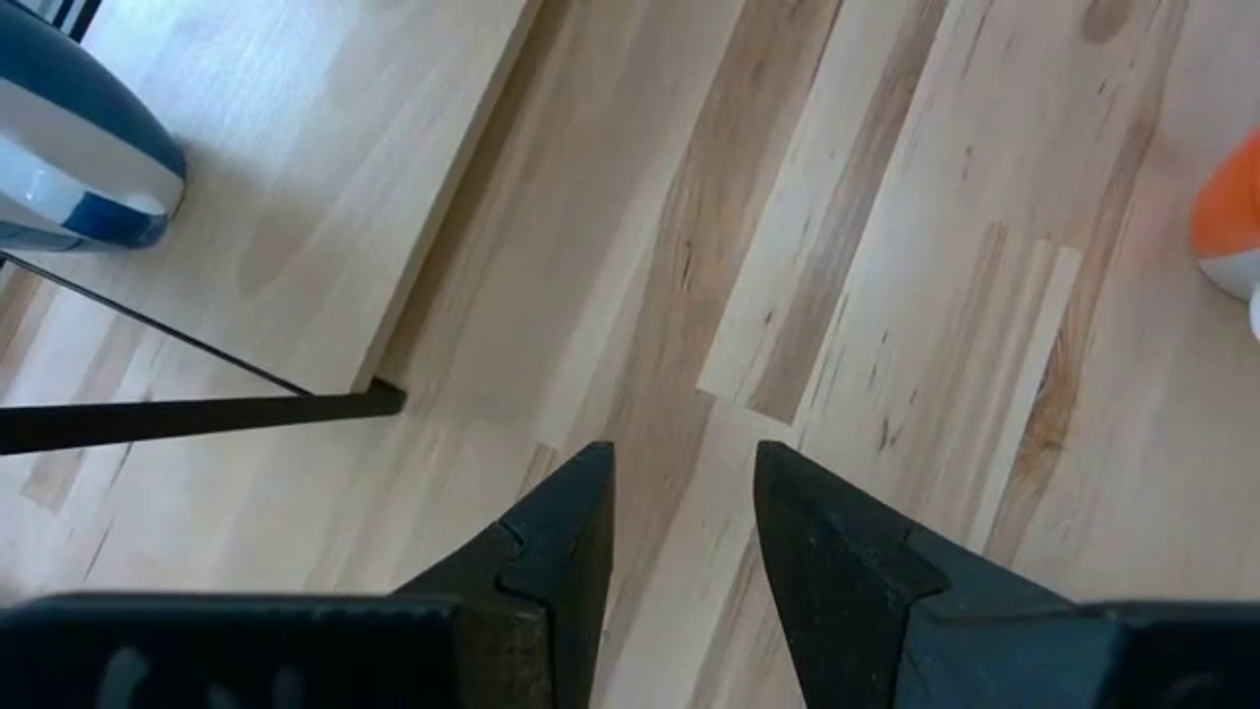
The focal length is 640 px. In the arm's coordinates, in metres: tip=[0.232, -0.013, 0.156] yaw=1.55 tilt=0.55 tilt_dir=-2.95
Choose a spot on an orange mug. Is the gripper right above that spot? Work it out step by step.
Orange mug: at (1227, 207)
Going straight down, the gripper lands at: (709, 478)
Gap right in the picture ≈ 0.193 m
Gap up in the picture ≈ 0.098 m
Picture right, in the arm's axes = (cos(yaw), sin(yaw)) = (cos(1.55), sin(1.55)) = (0.021, 1.000)
Picture up, in the arm's axes = (-sin(yaw), cos(yaw)) = (-1.000, 0.021)
Move = gap right * picture right + gap up * picture up = 0.193 * (0.021, 1.000) + 0.098 * (-1.000, 0.021) = (-0.094, 0.195) m
New position = tip + move = (0.232, -0.013) + (-0.094, 0.195) = (0.138, 0.182) m
Distance to move = sqrt((-0.094)^2 + 0.195^2) = 0.216 m
Lined up (within 0.02 m)? 0.216 >= 0.02, so no
